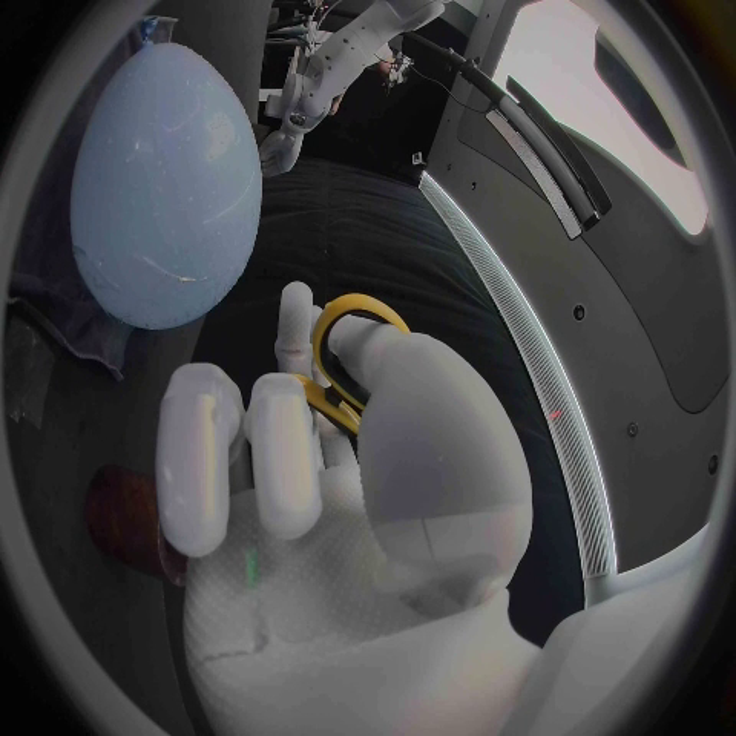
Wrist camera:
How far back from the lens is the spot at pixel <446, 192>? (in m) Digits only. 1.91
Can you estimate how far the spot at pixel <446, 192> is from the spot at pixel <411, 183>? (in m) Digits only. 0.72
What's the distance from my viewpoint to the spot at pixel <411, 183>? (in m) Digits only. 2.39
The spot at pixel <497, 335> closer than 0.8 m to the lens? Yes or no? no
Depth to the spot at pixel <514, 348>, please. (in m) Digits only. 1.25
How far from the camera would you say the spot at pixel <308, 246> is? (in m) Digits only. 1.04
